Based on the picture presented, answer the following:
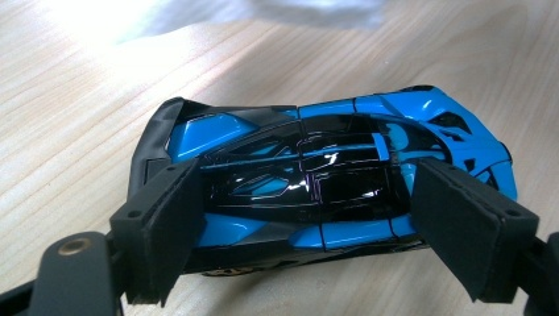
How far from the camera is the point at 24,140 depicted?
148 mm

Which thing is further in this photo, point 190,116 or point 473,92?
point 473,92

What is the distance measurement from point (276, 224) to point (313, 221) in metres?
0.011

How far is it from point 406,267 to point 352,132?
0.061m

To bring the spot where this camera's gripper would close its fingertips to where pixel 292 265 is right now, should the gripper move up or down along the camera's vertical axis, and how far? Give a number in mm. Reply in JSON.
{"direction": "down", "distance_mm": 34}

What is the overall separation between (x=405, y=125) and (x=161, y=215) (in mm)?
89

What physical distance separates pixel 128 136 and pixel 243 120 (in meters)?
0.079

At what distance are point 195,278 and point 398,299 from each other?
0.080 meters

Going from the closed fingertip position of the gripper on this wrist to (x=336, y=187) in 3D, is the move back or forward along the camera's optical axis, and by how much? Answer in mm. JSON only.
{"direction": "back", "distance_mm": 25}

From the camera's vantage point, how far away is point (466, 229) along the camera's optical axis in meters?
0.067

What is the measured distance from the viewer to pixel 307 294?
0.363ft

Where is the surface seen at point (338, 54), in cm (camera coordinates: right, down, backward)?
(3.5, -6.3, -17.3)

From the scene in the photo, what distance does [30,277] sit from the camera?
0.379ft

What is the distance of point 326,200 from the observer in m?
0.088

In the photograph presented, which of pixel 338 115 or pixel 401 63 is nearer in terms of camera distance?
pixel 338 115

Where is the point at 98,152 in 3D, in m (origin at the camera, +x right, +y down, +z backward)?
(-0.092, -0.003, -0.144)

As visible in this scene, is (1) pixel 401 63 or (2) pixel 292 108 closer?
(2) pixel 292 108

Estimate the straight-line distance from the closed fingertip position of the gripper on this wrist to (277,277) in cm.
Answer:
4.1

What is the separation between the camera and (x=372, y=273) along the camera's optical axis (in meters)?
0.114

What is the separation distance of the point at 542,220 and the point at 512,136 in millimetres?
44

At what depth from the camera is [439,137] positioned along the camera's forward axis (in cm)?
11.3

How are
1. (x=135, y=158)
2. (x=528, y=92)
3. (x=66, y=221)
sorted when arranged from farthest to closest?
(x=528, y=92), (x=66, y=221), (x=135, y=158)

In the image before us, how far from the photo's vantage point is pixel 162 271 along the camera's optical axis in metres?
0.065

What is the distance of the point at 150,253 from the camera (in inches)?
2.37

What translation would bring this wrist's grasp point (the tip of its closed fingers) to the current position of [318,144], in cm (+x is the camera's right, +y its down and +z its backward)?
(0.3, -1.2, 1.8)

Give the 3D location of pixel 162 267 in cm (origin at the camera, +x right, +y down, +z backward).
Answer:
(-2.7, 2.5, -6.5)

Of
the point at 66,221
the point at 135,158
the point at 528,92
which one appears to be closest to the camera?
the point at 135,158
